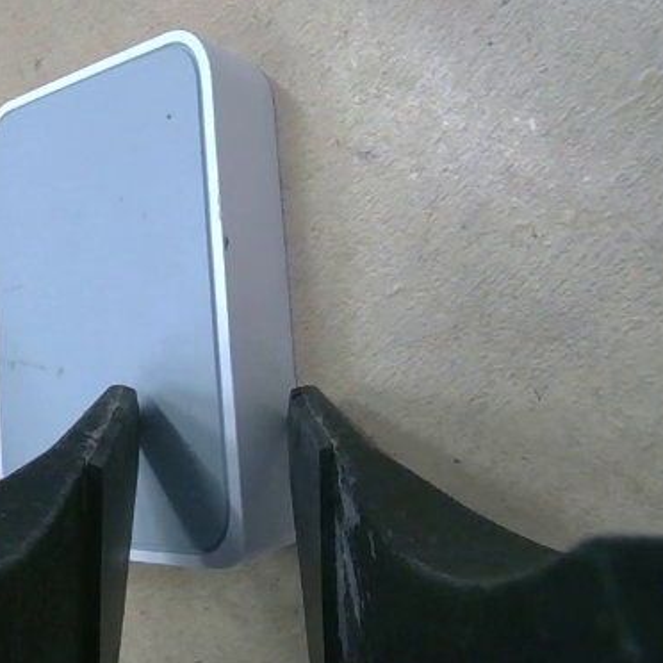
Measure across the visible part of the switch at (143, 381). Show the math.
Physical size: about 10.2 cm
Edge pixels: (129, 49), (151, 561)
Size in pixels = sqrt((151 - 129)^2 + (561 - 49)^2) = 512 px
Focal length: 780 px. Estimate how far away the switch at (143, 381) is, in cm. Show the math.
Depth = focal length * physical size / size in pixels = 780 * 10.2 / 512 = 15.5 cm
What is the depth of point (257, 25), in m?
0.167
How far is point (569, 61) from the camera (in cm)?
12.8
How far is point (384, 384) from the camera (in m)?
0.146
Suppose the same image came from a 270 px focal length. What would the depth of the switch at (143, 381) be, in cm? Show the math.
Depth = focal length * physical size / size in pixels = 270 * 10.2 / 512 = 5.4 cm
